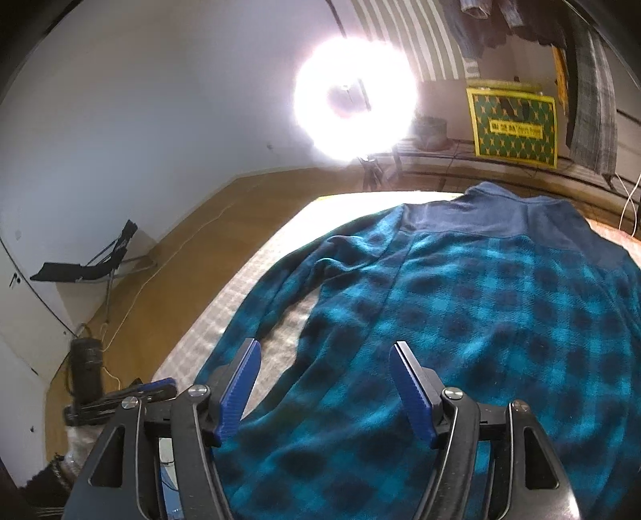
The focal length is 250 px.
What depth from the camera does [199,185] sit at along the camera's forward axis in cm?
209.1

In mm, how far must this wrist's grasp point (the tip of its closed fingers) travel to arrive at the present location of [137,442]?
101

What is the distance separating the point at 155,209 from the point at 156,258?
20.13 inches

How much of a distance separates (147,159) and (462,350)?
8.110ft

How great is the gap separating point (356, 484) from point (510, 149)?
3.322 ft

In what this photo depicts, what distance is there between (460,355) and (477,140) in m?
0.865

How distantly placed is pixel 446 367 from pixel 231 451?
0.811 feet

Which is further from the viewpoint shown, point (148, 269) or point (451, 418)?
point (148, 269)

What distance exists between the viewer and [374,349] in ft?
0.831

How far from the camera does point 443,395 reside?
2.84 inches

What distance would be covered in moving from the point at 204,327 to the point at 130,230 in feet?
5.870

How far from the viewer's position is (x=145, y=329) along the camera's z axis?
1090 mm

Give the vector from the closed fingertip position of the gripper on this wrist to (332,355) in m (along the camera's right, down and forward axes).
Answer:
(0.012, 0.047, 0.134)

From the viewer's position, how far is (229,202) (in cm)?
190.1

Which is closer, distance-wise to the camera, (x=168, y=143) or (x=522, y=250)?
(x=522, y=250)

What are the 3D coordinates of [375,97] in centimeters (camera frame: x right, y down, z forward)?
(14.0, -46.5, 49.9)

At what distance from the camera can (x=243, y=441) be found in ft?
0.733

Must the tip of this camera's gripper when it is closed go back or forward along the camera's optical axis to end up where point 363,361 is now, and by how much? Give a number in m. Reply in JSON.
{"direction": "forward", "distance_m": 0.118}

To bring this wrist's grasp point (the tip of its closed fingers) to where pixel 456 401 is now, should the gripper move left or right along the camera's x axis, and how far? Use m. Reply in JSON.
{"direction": "right", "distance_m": 0.045}

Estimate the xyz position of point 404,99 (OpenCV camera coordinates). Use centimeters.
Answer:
(21.8, -46.9, 49.5)

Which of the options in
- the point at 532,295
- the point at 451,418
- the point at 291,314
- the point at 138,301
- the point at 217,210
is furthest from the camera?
the point at 217,210

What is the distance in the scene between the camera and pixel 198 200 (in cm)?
214.8

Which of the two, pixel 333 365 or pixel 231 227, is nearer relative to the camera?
pixel 333 365

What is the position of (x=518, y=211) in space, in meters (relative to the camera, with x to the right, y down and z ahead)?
(0.325, -0.111, 0.299)

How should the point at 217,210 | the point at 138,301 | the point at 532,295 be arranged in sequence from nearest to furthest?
the point at 532,295, the point at 138,301, the point at 217,210

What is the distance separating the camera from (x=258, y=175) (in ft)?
7.101

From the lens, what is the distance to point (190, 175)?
1.984m
